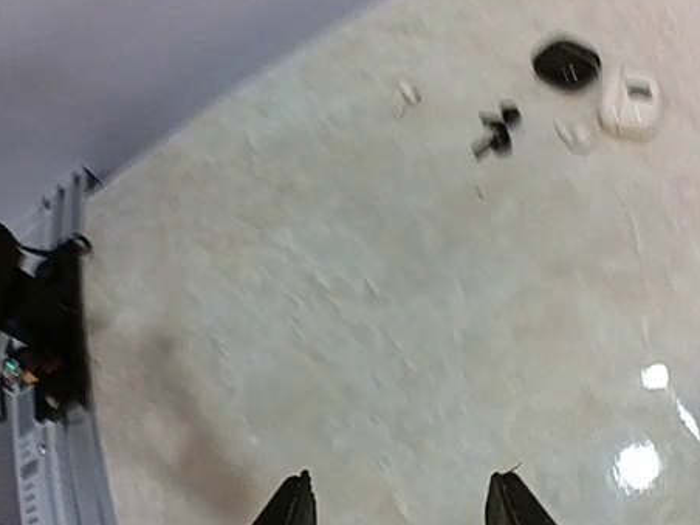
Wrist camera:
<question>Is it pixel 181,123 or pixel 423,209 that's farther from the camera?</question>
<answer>Pixel 181,123</answer>
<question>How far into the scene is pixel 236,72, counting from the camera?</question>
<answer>58.5 cm</answer>
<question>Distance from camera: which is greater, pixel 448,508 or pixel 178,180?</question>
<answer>Pixel 178,180</answer>
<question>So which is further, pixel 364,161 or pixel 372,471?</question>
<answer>Pixel 364,161</answer>
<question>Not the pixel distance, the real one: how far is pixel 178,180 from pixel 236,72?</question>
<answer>16.4 cm</answer>
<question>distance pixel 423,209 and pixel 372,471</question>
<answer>18.4 cm</answer>
